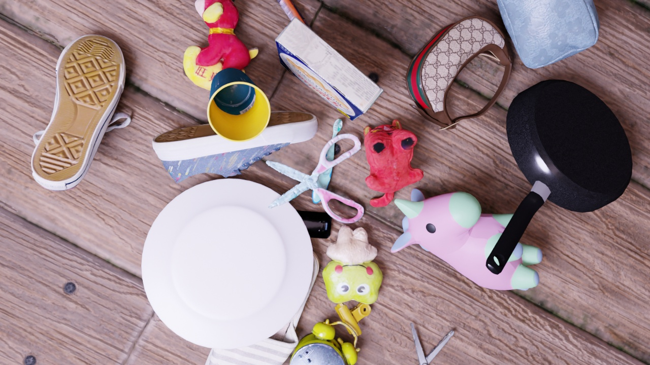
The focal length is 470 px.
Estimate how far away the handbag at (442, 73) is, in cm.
70.1
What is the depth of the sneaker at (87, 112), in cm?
65.5
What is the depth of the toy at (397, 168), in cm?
70.1
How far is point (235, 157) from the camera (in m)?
0.636
